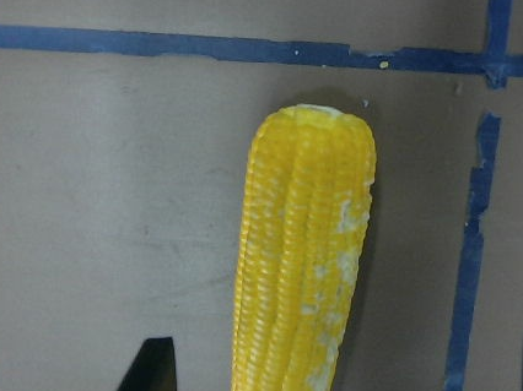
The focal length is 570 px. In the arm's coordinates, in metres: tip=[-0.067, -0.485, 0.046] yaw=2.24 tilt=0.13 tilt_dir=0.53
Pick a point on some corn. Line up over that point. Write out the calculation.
Corn: pixel (312, 158)
Where the gripper would land: (334, 249)
Error right in the picture: about -0.009 m
Error up in the picture: about 0.037 m
Picture right, in the arm's axes = (cos(yaw), sin(yaw)) = (cos(2.24), sin(2.24)) = (-0.620, 0.784)
Picture up, in the arm's axes = (-sin(yaw), cos(yaw)) = (-0.784, -0.620)
Move = error right * picture right + error up * picture up = -0.009 * (-0.620, 0.784) + 0.037 * (-0.784, -0.620) = (-0.023, -0.030) m
Goal = tip + move = (-0.067, -0.485) + (-0.023, -0.030) = (-0.090, -0.515) m
Length of the move = sqrt((-0.023)^2 + (-0.030)^2) = 0.038 m
Lined up already (within 0.02 m)? 0.038 >= 0.02, so no
